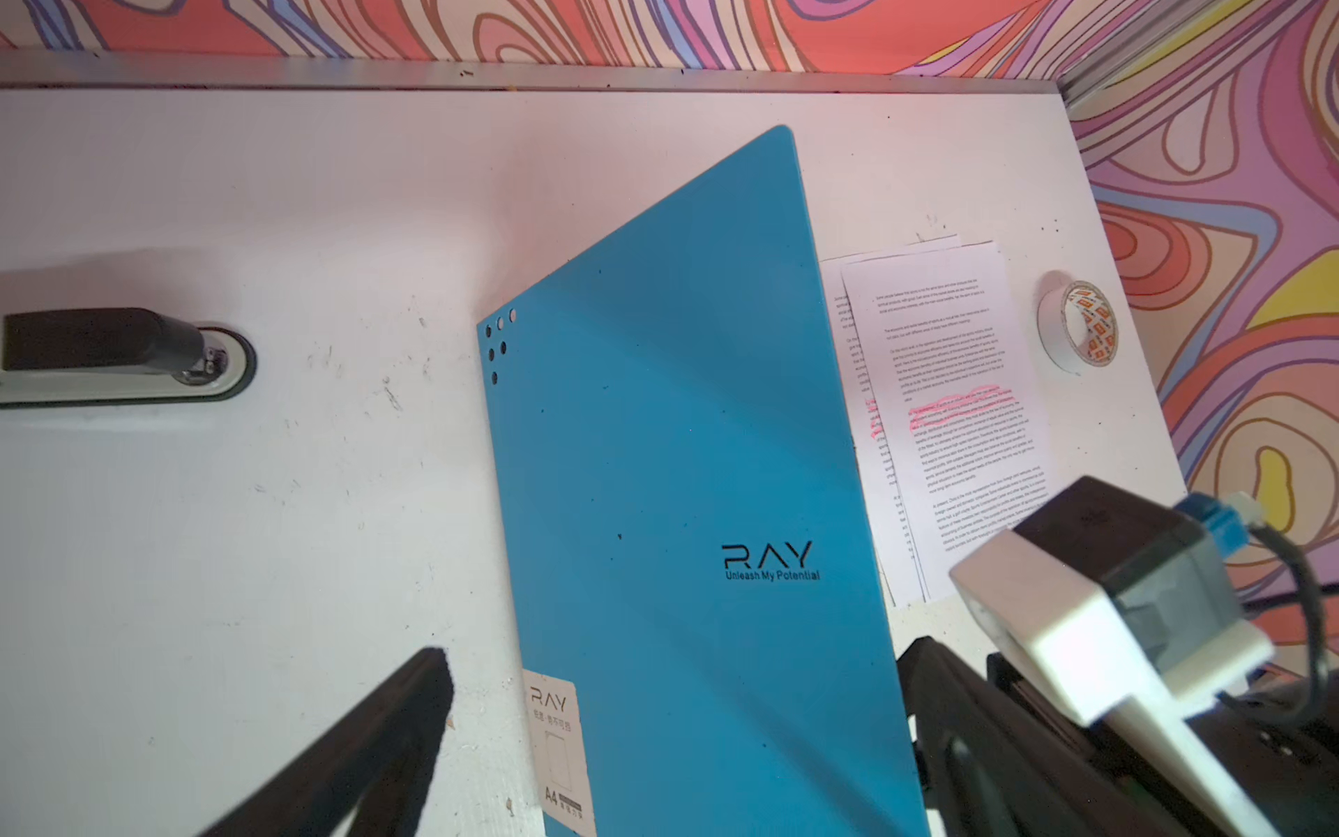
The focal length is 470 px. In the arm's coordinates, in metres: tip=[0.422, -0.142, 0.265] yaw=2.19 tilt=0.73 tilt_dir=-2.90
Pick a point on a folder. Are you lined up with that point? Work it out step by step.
Folder: at (713, 695)
Where the gripper would land, going straight down: (570, 578)
Error right in the picture ≈ 0.048 m
Error up in the picture ≈ -0.034 m
Picture right, in the arm's axes = (cos(yaw), sin(yaw)) = (cos(2.19), sin(2.19)) = (-0.580, 0.814)
Picture up, in the arm's axes = (-sin(yaw), cos(yaw)) = (-0.814, -0.580)
Move = error right · picture right + error up · picture up = 0.048 · (-0.580, 0.814) + (-0.034) · (-0.814, -0.580) = (0.000, 0.059) m
New position = tip + move = (0.422, -0.142) + (0.000, 0.059) = (0.422, -0.083) m
Length of the move = √(0.000² + 0.059²) = 0.059 m
Lined up (within 0.02 m)? 0.059 ≥ 0.02, so no
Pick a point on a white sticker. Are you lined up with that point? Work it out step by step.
White sticker: at (551, 695)
Where the gripper would land, going straight down: (570, 578)
Error right in the picture ≈ -0.004 m
Error up in the picture ≈ -0.067 m
Picture right, in the arm's axes = (cos(yaw), sin(yaw)) = (cos(2.19), sin(2.19)) = (-0.580, 0.814)
Picture up, in the arm's axes = (-sin(yaw), cos(yaw)) = (-0.814, -0.580)
Move = error right · picture right + error up · picture up = -0.004 · (-0.580, 0.814) + (-0.067) · (-0.814, -0.580) = (0.057, 0.036) m
New position = tip + move = (0.422, -0.142) + (0.057, 0.036) = (0.479, -0.106) m
Length of the move = √(0.057² + 0.036²) = 0.067 m
Lined up (within 0.02 m)? 0.067 ≥ 0.02, so no
